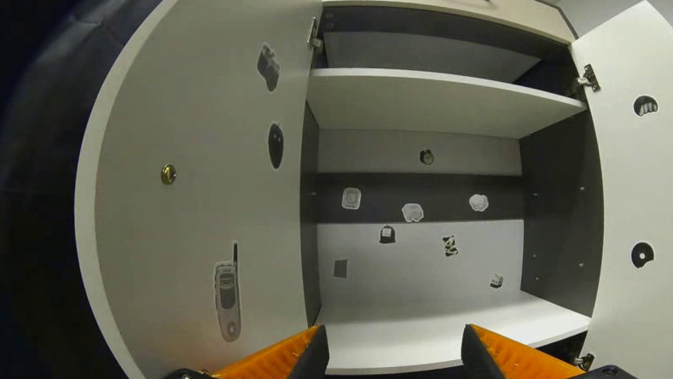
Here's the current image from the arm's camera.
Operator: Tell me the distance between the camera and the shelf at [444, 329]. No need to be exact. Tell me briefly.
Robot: 38 cm.
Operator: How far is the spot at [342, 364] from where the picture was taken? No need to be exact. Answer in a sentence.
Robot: It's roughly 30 cm from the lens.
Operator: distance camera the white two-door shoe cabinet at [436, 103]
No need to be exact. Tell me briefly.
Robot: About 43 cm.
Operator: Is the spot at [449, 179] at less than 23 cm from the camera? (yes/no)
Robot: no
